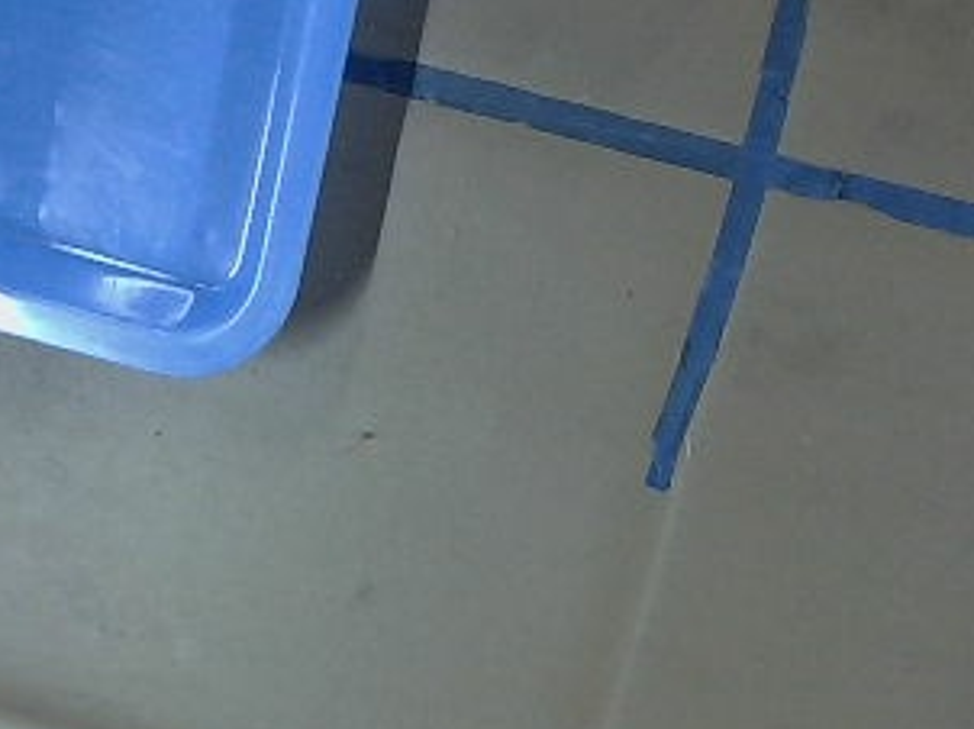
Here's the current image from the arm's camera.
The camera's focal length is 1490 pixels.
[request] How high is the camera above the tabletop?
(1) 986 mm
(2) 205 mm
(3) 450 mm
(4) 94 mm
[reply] 3
